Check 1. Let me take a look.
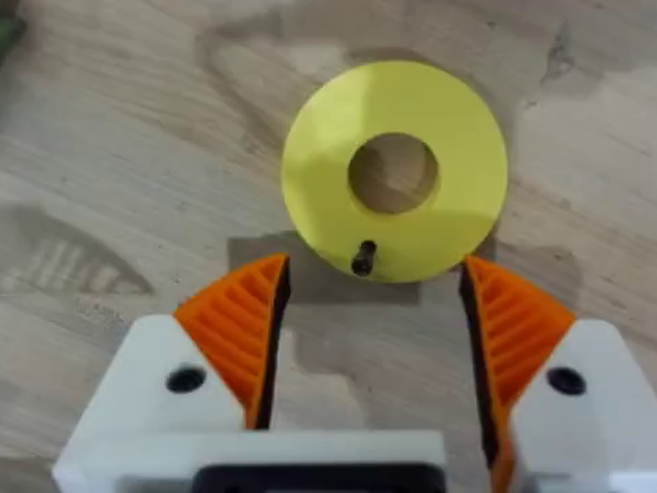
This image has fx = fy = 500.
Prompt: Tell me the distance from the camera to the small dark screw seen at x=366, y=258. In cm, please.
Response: 19.4

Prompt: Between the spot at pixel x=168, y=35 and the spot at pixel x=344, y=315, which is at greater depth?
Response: spot at pixel x=344, y=315

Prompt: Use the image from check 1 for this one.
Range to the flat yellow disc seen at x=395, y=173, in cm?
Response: 20.5

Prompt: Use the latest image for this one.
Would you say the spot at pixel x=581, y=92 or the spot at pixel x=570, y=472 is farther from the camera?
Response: spot at pixel x=581, y=92

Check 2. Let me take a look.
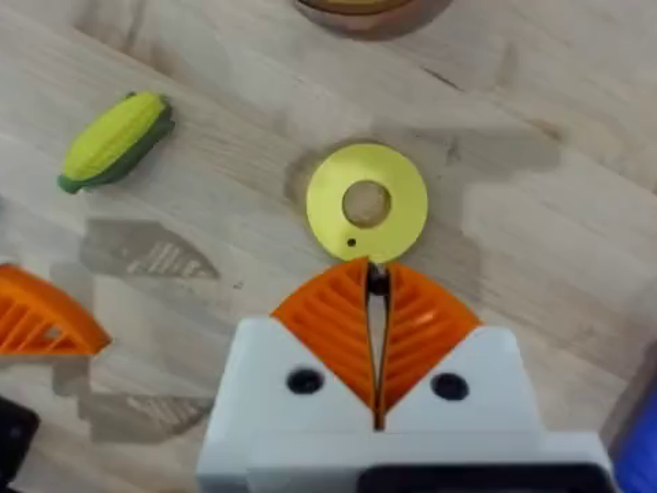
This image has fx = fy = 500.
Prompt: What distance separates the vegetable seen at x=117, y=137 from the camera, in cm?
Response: 34.7

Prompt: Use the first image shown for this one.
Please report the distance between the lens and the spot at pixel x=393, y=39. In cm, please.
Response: 19.0

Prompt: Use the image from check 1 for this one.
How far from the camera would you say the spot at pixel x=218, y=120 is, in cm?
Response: 20.7

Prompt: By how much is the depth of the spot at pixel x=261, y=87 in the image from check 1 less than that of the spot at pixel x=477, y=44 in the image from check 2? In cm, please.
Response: 14.9

